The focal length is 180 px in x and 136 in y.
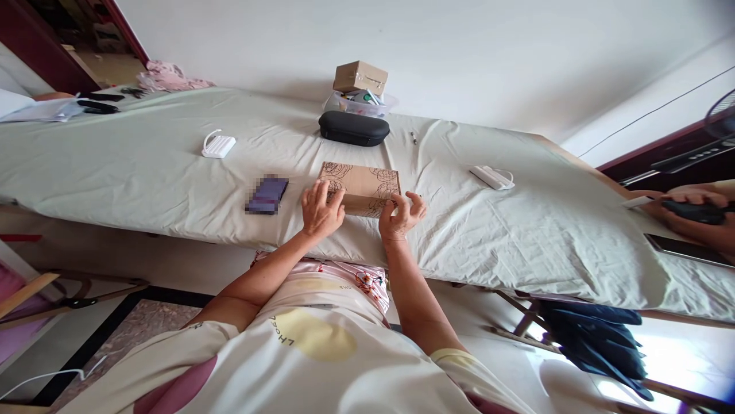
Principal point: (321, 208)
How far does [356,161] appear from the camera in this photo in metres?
0.68

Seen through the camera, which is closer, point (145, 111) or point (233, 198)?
point (233, 198)

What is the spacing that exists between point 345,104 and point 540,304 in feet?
4.48

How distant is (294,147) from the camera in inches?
28.22

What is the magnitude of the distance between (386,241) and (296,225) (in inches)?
8.54

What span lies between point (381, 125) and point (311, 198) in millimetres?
577

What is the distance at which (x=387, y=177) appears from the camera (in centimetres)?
45.8

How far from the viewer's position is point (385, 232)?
0.40m

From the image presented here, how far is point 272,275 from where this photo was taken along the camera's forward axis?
32.9 cm

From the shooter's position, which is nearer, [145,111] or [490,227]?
[490,227]

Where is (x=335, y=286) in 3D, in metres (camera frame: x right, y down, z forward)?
(0.027, 0.201, 0.352)

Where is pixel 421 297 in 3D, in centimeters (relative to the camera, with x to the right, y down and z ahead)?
(18.3, 21.7, 33.2)

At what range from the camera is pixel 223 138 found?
2.152 ft

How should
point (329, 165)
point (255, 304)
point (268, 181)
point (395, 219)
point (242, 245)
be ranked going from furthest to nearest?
point (268, 181)
point (329, 165)
point (242, 245)
point (395, 219)
point (255, 304)

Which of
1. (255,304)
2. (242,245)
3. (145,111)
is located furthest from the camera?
(145,111)

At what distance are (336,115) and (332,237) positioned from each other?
0.63 meters

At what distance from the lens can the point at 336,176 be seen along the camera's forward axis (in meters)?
0.45

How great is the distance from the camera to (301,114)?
94.6 centimetres

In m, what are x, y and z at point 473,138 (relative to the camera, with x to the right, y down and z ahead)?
(0.797, -0.483, 0.951)

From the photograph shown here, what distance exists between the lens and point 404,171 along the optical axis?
0.66 meters

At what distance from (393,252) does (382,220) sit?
9.3cm

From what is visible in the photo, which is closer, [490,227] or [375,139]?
[490,227]

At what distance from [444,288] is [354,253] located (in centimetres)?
82.2
